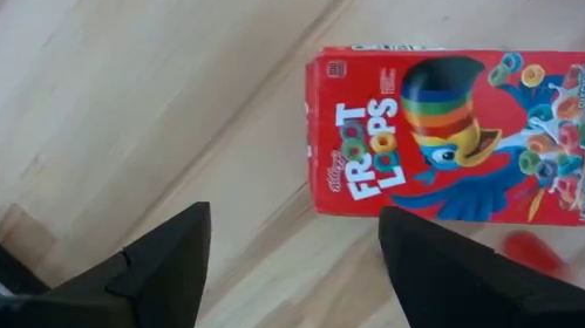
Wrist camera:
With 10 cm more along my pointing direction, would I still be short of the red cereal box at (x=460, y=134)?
no

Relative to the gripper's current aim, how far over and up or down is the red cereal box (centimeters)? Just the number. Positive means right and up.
(+7.3, +0.9)

